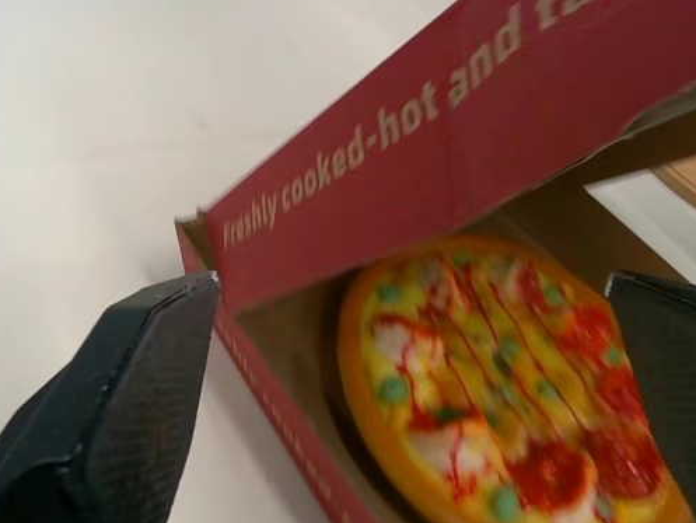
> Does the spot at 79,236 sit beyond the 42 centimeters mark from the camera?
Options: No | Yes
No
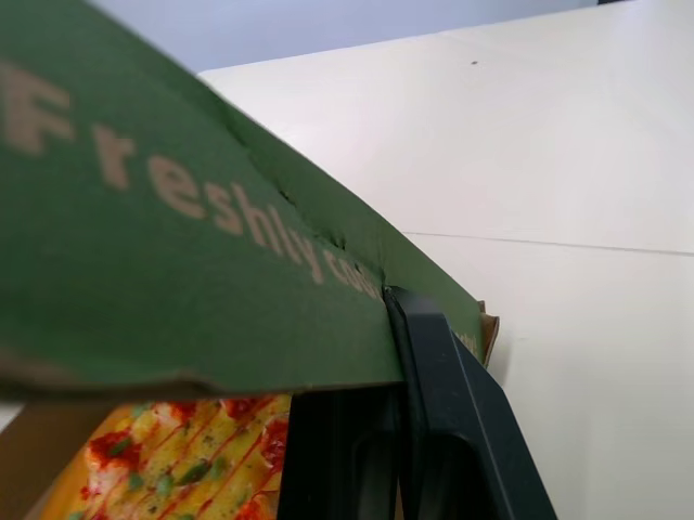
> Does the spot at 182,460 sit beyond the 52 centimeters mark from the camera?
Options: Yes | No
No
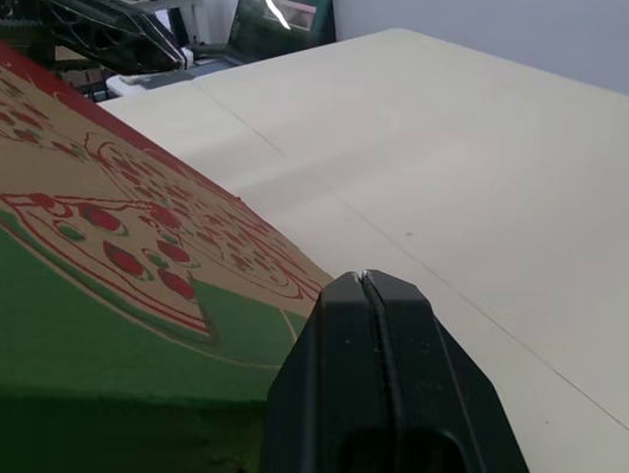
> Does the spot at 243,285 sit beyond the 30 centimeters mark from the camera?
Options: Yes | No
No
